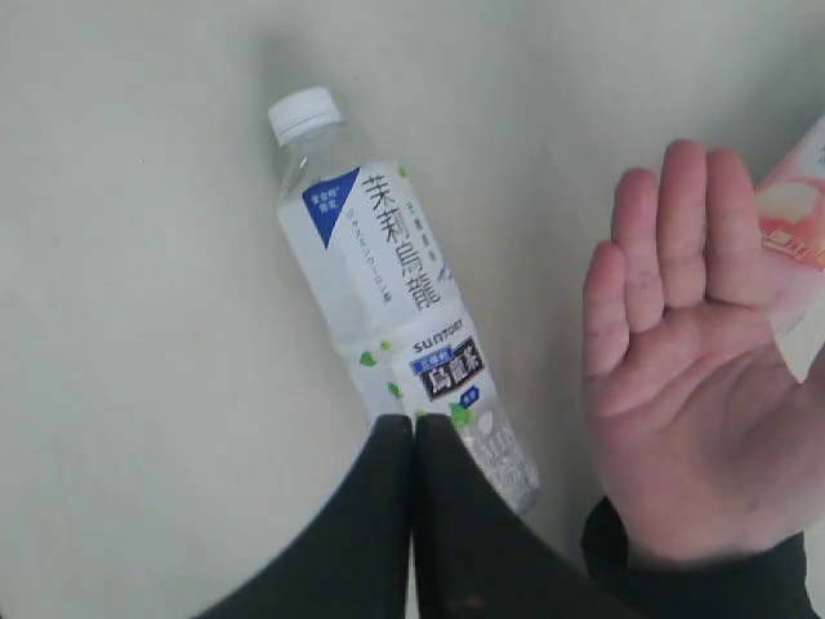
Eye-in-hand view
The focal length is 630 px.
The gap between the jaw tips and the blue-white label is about 15.0 cm.
